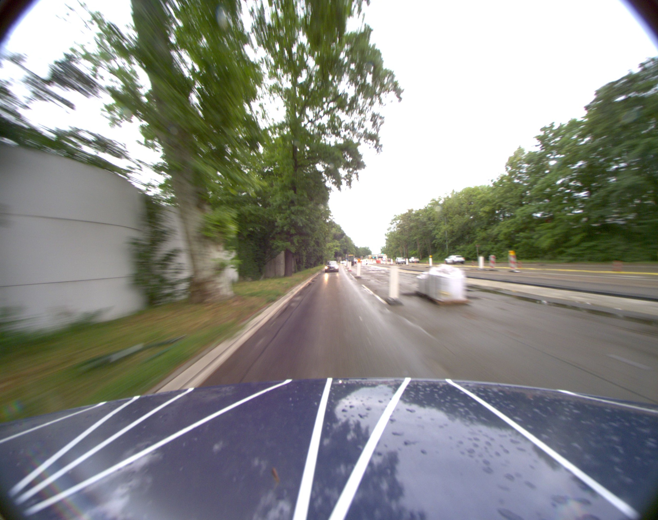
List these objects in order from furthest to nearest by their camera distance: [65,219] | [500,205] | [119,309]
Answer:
[500,205], [119,309], [65,219]

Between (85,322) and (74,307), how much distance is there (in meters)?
0.43

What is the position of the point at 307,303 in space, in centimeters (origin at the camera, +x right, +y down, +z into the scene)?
(-88, 160, 904)

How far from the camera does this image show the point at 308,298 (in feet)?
33.1

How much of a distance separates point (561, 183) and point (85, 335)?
36520 mm

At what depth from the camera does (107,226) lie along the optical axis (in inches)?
253

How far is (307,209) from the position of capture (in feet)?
60.9

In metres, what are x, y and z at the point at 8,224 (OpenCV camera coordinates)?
(-6.78, -0.81, 4.87)

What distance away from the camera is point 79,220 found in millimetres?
5799

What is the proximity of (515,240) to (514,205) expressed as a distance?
5.64 metres

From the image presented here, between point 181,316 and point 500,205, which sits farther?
point 500,205

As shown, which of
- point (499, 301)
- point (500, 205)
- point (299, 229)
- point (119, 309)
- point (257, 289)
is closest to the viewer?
point (119, 309)

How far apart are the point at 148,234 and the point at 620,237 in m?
34.6

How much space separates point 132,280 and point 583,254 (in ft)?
115

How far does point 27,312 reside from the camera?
503 centimetres

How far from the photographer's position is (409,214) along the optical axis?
65281 millimetres

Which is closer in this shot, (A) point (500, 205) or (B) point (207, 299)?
(B) point (207, 299)

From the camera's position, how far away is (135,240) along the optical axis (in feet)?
24.8

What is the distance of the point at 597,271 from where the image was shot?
52.4 ft

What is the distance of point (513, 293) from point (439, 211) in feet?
126

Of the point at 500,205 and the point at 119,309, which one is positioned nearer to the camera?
the point at 119,309

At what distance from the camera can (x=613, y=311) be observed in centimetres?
645

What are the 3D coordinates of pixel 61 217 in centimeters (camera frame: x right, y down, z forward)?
(-642, -106, 552)
